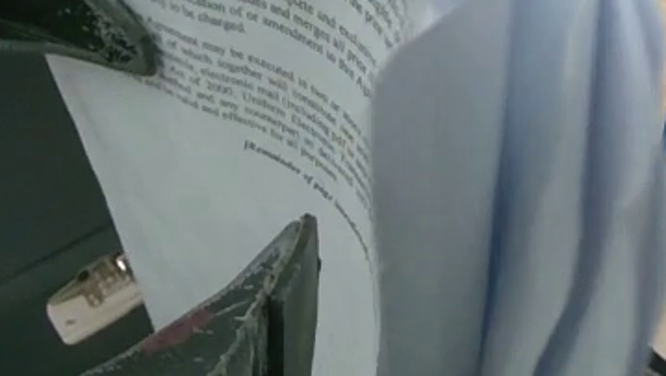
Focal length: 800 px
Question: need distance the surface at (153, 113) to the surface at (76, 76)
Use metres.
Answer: Around 0.031m, point to point.

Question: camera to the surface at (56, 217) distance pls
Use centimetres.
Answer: Around 43.8cm.

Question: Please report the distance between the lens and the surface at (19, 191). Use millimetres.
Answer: Depth: 453mm.

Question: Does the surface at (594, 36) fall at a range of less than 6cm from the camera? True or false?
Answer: False.

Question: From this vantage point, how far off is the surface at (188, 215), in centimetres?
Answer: Depth: 22.2cm.

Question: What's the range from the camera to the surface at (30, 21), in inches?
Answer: Approximately 8.1in.

